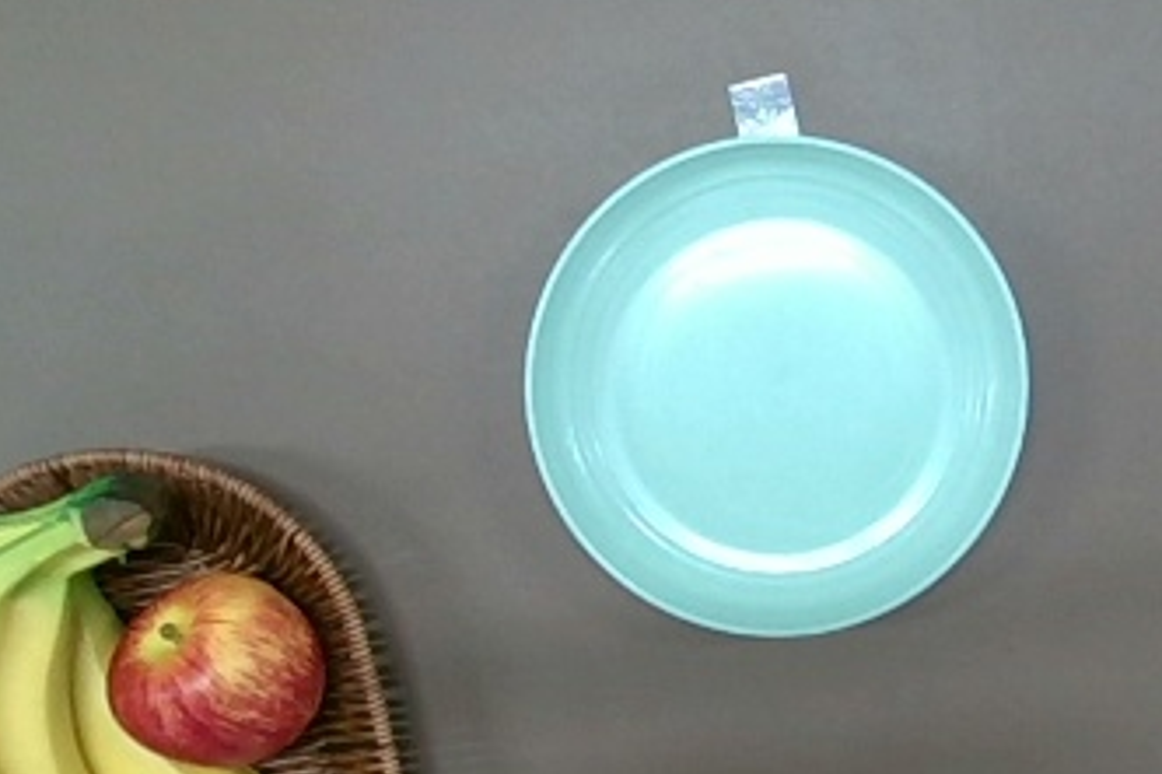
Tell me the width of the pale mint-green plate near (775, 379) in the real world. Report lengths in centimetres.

19.6 centimetres

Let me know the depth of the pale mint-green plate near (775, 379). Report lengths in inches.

21.7 inches

